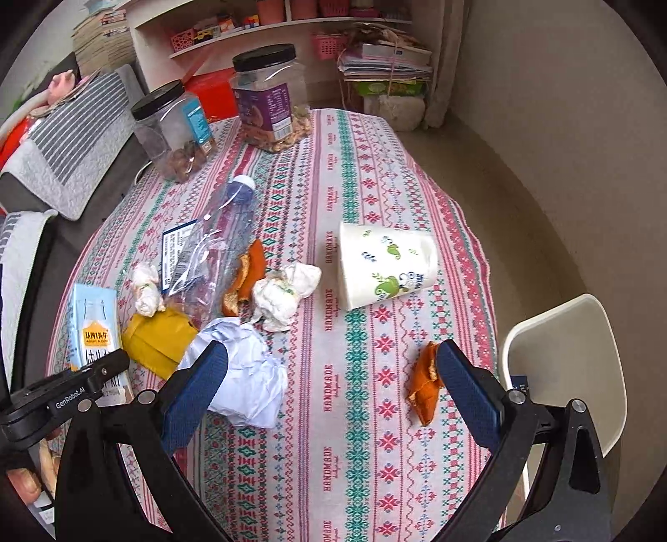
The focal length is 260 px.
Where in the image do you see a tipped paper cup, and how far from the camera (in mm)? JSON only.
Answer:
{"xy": [385, 264], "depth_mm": 204}

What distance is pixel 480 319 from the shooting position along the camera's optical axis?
22.3 cm

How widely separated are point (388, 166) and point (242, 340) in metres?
0.294

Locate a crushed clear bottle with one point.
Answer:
[221,242]

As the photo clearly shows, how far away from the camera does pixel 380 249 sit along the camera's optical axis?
209 mm

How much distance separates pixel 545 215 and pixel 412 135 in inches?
22.58

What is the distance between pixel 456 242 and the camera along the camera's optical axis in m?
0.273

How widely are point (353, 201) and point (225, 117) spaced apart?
781 millimetres

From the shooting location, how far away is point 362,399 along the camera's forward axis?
0.195m

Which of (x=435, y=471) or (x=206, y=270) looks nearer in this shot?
(x=435, y=471)

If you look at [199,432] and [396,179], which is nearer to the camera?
[199,432]

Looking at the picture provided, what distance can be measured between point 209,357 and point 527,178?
0.845 metres

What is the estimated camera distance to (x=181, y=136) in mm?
311

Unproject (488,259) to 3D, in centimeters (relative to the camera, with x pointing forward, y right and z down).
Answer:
(56.9, 39.4, -3.2)

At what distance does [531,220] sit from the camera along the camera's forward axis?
0.584 meters

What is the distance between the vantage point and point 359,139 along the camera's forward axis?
382mm

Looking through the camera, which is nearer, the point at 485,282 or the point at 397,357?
the point at 397,357

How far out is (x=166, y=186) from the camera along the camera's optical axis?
37.0 cm

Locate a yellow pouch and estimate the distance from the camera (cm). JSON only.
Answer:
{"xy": [156, 339], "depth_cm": 21.2}

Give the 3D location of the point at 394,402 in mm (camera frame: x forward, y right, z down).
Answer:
(194, 52, 110)
